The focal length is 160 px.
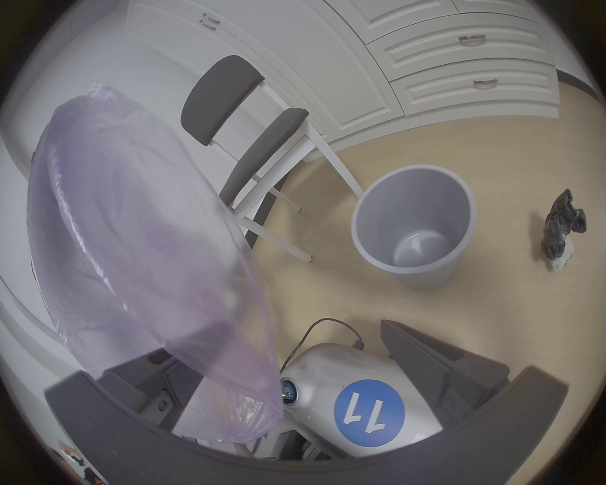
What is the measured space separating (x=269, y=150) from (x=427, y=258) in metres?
0.502

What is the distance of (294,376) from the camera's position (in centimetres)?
23.3

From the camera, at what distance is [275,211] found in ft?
3.959

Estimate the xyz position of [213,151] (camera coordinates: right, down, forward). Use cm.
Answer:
(-61.6, -62.7, 94.6)

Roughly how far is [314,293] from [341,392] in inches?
17.59

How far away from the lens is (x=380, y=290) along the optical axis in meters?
0.454

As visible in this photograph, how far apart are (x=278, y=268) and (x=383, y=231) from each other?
0.601 m

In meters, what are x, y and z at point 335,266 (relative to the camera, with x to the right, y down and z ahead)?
(0.123, 0.088, 0.611)

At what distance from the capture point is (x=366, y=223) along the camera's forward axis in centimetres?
35.5

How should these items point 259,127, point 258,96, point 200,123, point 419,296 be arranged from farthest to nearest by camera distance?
1. point 259,127
2. point 258,96
3. point 200,123
4. point 419,296

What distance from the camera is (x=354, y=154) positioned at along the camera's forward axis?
84.6 cm

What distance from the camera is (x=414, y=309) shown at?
0.361 meters

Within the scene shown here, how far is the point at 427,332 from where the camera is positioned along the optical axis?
0.314 meters

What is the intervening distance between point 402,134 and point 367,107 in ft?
0.722

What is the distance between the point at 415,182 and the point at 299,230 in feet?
2.104

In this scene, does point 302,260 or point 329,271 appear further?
point 302,260

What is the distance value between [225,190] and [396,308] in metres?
0.586

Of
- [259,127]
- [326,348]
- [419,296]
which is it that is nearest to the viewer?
[326,348]

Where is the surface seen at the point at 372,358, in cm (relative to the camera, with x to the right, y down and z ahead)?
(10.5, 17.5, 20.6)

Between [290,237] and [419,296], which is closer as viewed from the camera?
[419,296]

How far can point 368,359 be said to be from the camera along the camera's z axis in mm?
204

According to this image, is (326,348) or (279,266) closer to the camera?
(326,348)

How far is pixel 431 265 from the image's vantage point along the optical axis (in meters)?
0.191
